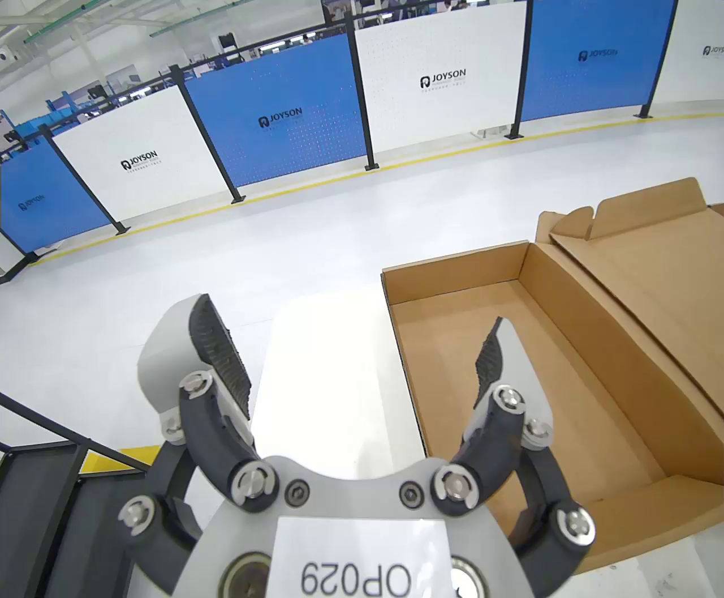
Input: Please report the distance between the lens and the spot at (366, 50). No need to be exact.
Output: Looks like 2.1 m.
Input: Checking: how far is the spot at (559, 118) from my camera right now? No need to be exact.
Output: I'd estimate 2.6 m.
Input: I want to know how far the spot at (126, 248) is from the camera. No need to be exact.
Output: Looks like 2.5 m.
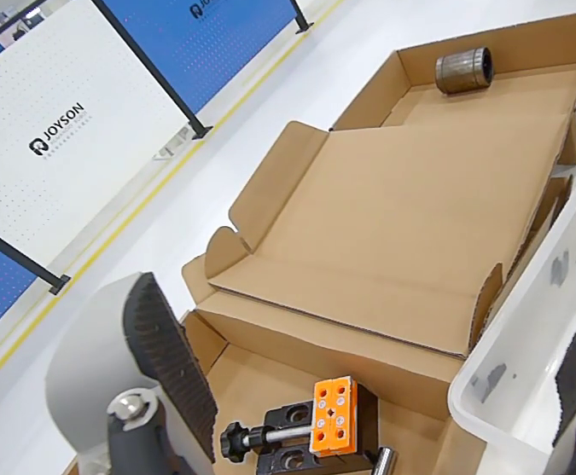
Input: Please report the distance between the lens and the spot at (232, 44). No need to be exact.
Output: Looks like 3.4 m.
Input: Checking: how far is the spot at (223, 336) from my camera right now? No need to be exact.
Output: I'd estimate 0.5 m.
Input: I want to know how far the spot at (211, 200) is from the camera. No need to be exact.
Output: Looks like 2.4 m.
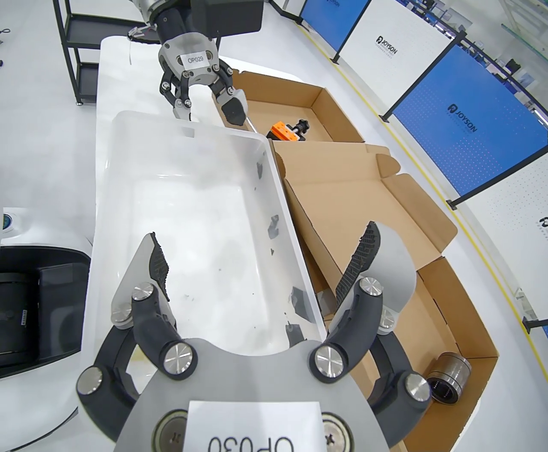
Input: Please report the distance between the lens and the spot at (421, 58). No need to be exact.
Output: Looks like 2.1 m.
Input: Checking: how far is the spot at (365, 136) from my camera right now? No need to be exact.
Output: I'd estimate 2.2 m.
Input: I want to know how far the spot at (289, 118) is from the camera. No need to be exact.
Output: Looks like 0.5 m.
